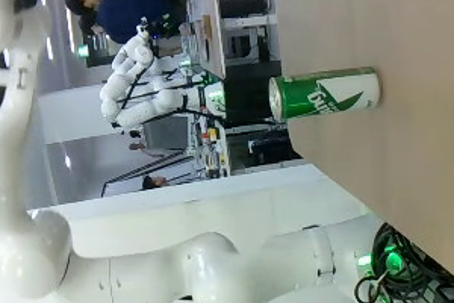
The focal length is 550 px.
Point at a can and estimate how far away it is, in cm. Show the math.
Pixel: (339, 91)
Endpoints: (269, 100), (379, 85)
Span in pixels = √((379 - 269)² + (100 - 85)²) = 111 px
Physical span ≈ 13.7 cm
Depth = focal length · physical span / span in pixels = 550 · 13.7 / 111 = 67.9 cm
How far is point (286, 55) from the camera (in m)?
1.046
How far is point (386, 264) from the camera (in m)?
0.959
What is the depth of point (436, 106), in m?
0.537
